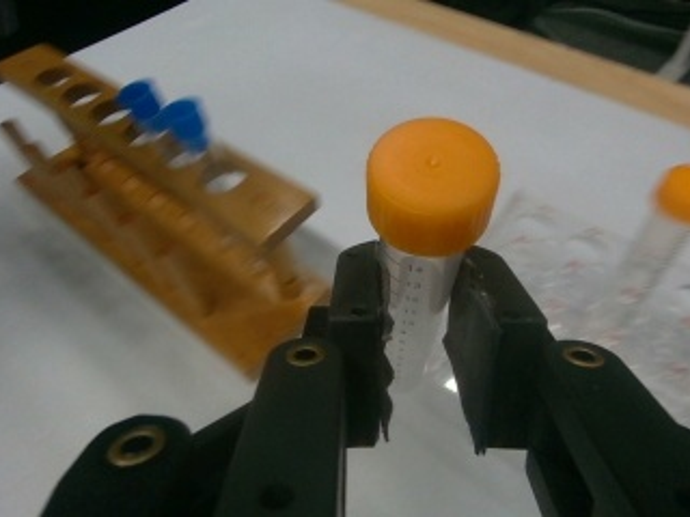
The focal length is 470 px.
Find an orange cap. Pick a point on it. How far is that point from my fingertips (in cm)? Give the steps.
Where the fingertips would meet: pixel (407, 285), depth ≈ 11.2 cm
Orange cap: pixel (432, 160), depth ≈ 6.9 cm
Forward = object depth - fingertip depth = 6.9 - 11.2 = -4.3 cm
Right of the fingertips ≈ 0.0 cm
Down from the fingertips ≈ -2.1 cm
Total distance = √(forward² + right² + down²) = √((-4.3)² + 0.0² + (-2.1)²) = 4.8 cm
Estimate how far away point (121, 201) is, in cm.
31.5
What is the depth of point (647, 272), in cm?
19.1
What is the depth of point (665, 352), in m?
0.177
